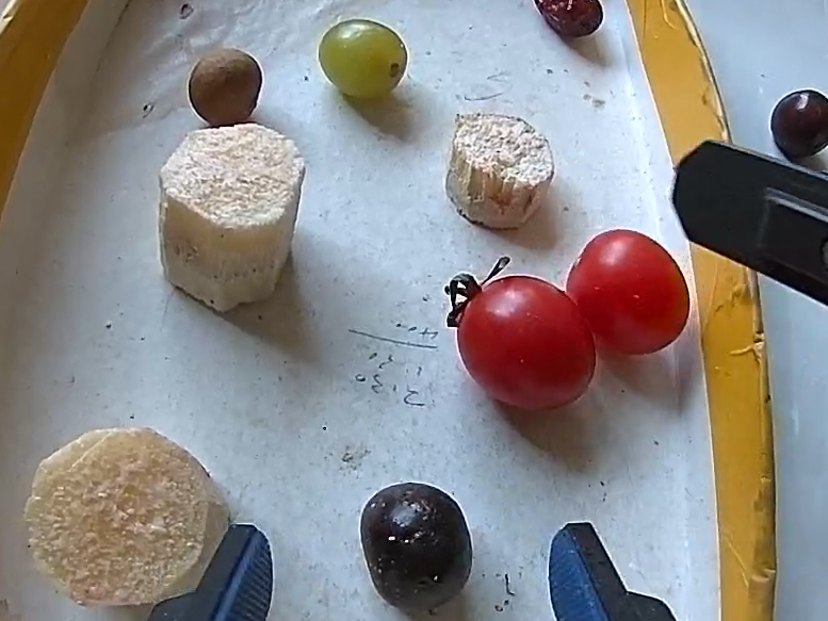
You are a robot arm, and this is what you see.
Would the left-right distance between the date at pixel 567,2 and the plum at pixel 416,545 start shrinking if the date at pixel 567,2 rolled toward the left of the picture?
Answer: yes
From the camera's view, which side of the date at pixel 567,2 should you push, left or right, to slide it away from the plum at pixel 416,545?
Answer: left
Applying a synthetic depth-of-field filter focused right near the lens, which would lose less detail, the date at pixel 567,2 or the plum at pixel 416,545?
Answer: the plum
